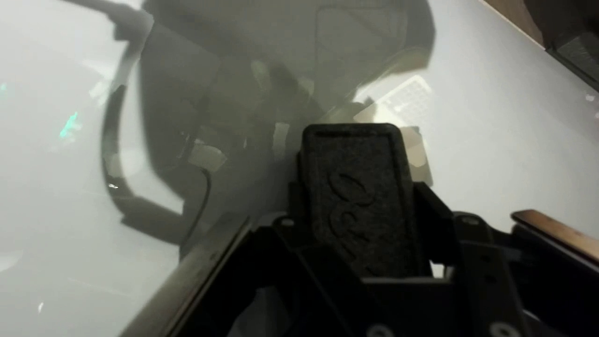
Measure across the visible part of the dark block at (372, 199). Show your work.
Actual size ≈ 4.8 cm
Edges: (307, 212), (413, 192)
Apparent size = √((413 − 307)² + (212 − 192)²) = 108 px
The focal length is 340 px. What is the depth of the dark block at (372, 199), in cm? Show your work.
Distance = focal length × actual size / apparent size = 340 × 4.8 / 108 = 15.1 cm
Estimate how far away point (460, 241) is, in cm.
10.6
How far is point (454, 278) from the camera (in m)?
0.098
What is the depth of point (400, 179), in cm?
15.1
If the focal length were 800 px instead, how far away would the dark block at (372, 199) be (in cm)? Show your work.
Distance = focal length × actual size / apparent size = 800 × 4.8 / 108 = 35.6 cm
